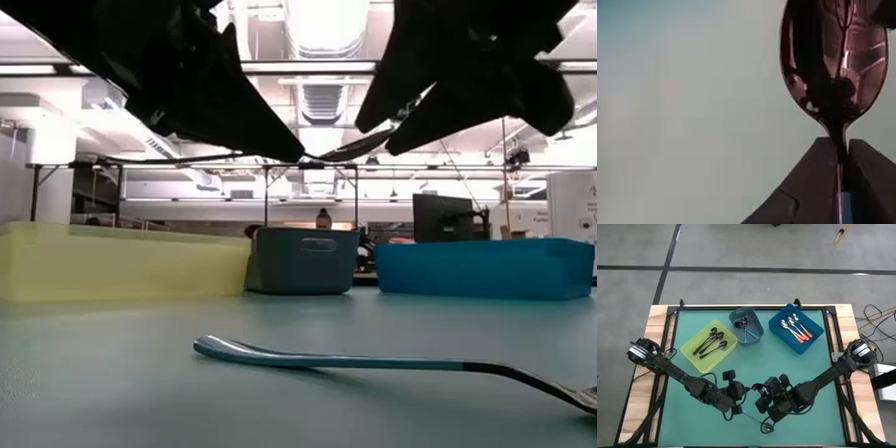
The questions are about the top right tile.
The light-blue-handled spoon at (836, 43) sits 105 mm from the camera.
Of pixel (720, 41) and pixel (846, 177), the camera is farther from pixel (720, 41).
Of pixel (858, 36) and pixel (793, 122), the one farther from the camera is pixel (793, 122).
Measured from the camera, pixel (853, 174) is 87 mm away.
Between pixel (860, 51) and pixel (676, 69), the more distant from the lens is pixel (676, 69).
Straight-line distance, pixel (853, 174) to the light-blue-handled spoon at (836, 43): 37 mm.
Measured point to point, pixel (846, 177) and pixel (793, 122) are 150 mm apart.
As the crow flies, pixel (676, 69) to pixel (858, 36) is 207 mm.
